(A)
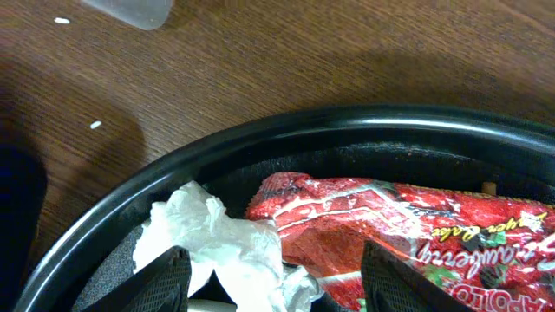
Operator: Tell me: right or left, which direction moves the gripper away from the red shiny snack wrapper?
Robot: Left
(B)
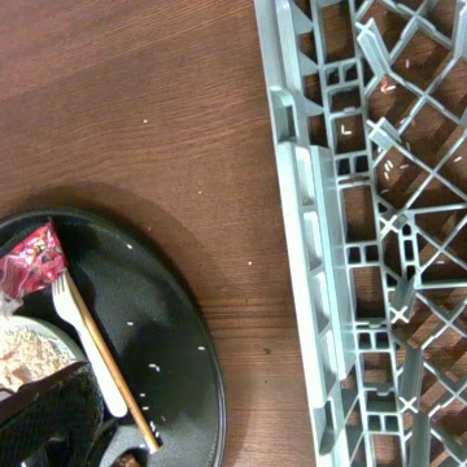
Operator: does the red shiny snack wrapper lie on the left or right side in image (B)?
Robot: Left
